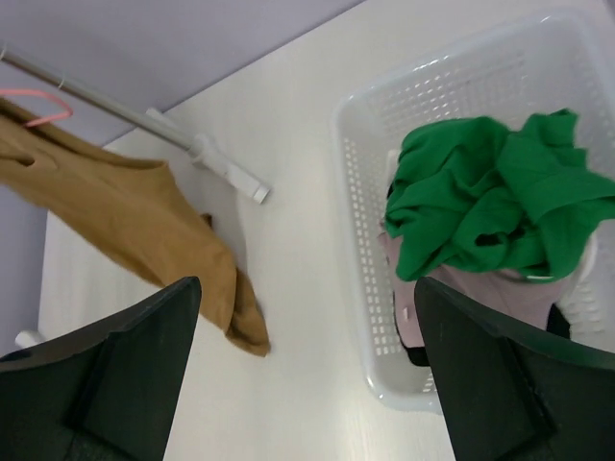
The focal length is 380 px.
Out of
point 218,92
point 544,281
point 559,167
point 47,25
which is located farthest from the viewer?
point 218,92

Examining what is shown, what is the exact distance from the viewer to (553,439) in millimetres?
68

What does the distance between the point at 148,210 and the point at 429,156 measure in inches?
15.39

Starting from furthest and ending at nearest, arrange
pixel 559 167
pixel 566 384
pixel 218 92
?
pixel 218 92, pixel 559 167, pixel 566 384

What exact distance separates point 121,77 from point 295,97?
12.93 inches

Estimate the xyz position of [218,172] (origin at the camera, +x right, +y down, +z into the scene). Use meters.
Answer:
(-0.154, -0.103, 0.625)

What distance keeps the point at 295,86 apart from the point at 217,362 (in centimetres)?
45.2

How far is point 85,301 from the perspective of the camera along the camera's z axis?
0.753 meters

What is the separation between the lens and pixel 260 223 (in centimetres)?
58.5

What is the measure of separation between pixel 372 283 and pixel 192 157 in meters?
0.417

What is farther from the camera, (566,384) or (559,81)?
(559,81)

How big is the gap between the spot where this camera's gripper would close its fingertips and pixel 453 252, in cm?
21.8

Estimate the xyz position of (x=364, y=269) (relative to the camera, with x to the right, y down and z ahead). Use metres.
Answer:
(0.056, 0.036, 0.397)

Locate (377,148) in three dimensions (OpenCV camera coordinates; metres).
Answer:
(0.085, -0.111, 0.483)

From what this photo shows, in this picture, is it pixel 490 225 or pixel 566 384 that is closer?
pixel 566 384

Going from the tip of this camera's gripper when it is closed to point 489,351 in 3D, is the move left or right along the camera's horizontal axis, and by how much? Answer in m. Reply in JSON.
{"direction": "right", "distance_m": 0.044}

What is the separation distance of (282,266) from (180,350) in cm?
42.5

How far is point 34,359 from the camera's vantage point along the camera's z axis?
7.0 centimetres

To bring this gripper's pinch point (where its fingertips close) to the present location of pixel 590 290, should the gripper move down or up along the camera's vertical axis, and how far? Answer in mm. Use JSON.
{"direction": "down", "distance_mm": 36}

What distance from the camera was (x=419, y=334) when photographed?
0.362 metres

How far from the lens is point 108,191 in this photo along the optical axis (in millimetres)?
520

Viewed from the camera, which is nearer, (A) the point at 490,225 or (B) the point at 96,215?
(A) the point at 490,225

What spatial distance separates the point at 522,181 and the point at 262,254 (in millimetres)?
372

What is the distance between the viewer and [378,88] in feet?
1.413

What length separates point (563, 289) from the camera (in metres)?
0.326

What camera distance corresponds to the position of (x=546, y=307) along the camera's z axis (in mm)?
319

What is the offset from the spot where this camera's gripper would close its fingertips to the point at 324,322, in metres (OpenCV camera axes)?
(0.019, 0.097, 0.352)
